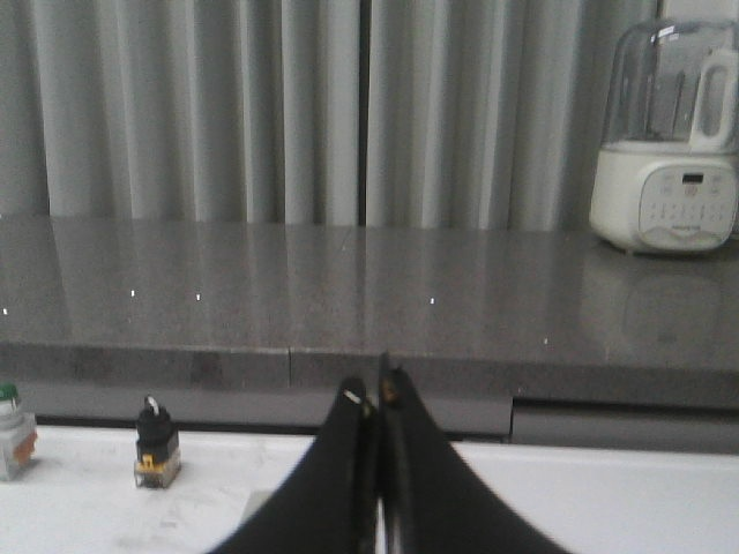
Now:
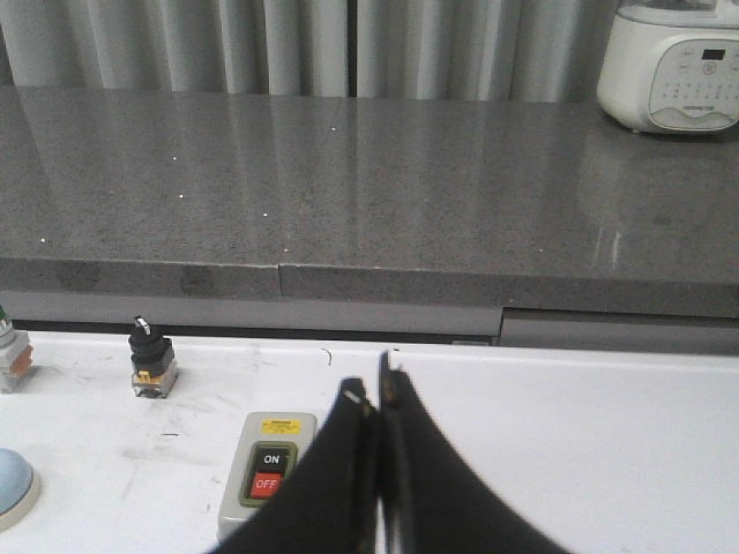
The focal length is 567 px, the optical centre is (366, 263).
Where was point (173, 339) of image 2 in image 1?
[180, 430]
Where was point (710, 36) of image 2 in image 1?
[688, 162]
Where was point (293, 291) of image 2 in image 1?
[302, 379]
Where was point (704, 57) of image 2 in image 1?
[685, 180]
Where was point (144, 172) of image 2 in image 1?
[164, 279]
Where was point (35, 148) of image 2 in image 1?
[63, 261]
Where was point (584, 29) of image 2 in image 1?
[573, 166]
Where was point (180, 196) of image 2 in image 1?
[197, 297]
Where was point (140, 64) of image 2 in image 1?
[167, 198]
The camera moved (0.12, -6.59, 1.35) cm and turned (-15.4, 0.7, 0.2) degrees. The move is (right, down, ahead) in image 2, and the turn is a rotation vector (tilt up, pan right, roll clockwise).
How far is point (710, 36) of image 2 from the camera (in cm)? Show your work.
Match in image 1: (688, 162)
Lens distortion: small
Corrected for the turn = (688, 162) rotated by (15.4, -0.7, -0.2) degrees = (707, -7)
Parallax in y = -7 - 36 = -43 px
Pixels from centre = -7 - 263 = -270 px
Depth = (focal length × move down - pixels from centre × move ahead) / parallax = (567 × (-6.59) - (-270) × 1.35) / (-43) = (-3736.53 - (-364.5)) / (-43) = -3372.03 / (-43) = 78.4 cm
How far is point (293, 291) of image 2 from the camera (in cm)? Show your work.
Match in image 1: (302, 379)
Lens distortion: small
Corrected for the turn = (302, 379) rotated by (15.4, -0.7, -0.2) degrees = (296, 225)
Parallax in y = 225 - 291 = -66 px
Pixels from centre = 225 - 263 = -38 px
Depth = (focal length × move down - pixels from centre × move ahead) / parallax = (567 × (-6.59) - (-38) × 1.35) / (-66) = (-3736.53 - (-51.3)) / (-66) = -3685.23 / (-66) = 55.8 cm
